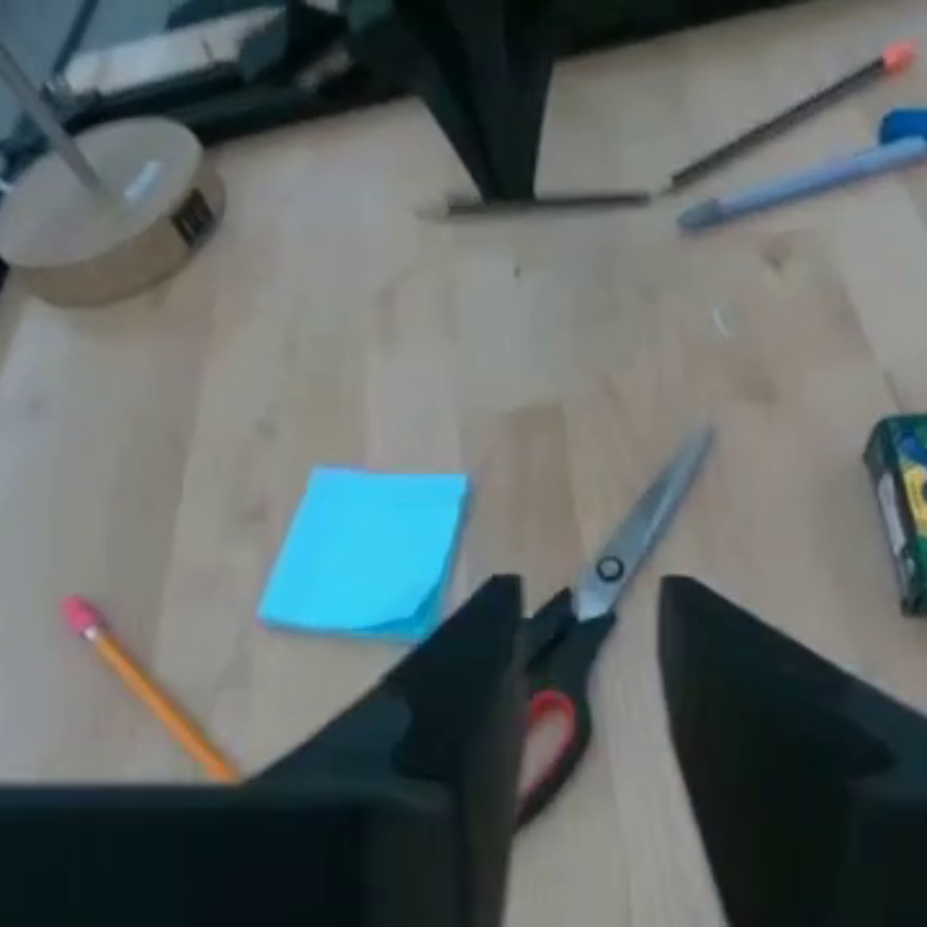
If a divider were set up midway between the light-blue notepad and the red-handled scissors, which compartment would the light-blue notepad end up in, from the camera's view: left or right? left
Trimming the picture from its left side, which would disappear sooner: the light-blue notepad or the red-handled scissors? the light-blue notepad
